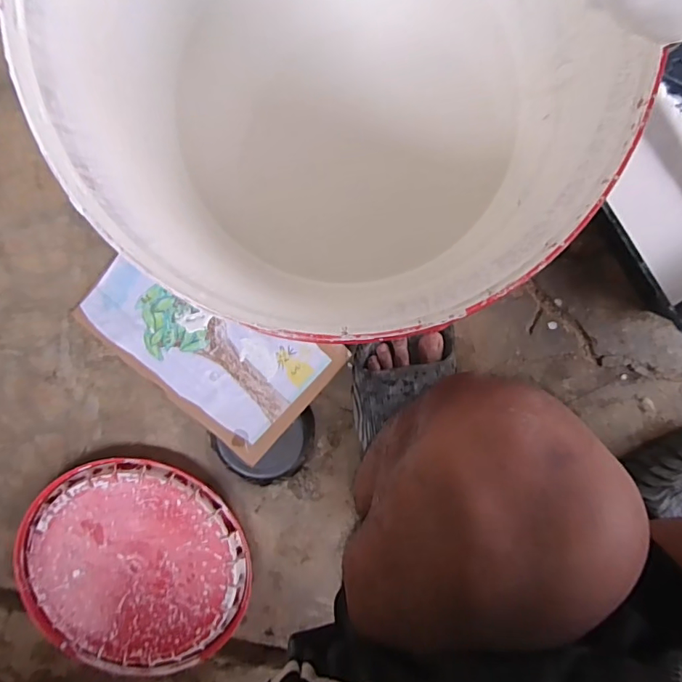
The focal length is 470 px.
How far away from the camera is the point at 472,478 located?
20.0cm

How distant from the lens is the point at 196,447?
0.625 metres

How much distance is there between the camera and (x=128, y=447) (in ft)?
2.043

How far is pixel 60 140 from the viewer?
23.2cm

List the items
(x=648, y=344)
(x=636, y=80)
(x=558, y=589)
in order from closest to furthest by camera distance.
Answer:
(x=558, y=589)
(x=636, y=80)
(x=648, y=344)

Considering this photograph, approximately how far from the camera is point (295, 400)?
0.597 m

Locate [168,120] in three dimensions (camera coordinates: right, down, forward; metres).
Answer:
(-0.137, -0.176, 0.369)

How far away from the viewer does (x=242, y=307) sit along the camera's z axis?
0.257 meters

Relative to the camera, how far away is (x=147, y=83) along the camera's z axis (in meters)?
0.337

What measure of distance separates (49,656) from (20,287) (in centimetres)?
49.2

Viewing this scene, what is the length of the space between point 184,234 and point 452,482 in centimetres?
23.1

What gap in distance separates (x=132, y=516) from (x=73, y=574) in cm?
10.6

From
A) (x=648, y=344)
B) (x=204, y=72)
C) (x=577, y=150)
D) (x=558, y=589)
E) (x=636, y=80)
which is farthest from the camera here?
(x=648, y=344)

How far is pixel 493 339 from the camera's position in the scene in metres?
0.601

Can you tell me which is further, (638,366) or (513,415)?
(638,366)

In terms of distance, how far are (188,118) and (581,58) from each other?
0.967ft

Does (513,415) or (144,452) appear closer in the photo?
(513,415)

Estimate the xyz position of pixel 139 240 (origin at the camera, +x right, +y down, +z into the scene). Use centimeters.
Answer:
(-10.8, -5.4, 25.3)

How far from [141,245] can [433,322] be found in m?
0.158

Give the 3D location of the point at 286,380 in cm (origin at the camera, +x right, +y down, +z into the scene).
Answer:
(-6.7, 4.7, 59.3)

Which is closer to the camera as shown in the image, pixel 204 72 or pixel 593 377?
pixel 204 72

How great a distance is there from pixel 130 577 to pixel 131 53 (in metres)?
0.611

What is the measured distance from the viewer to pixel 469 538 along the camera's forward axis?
0.194 m
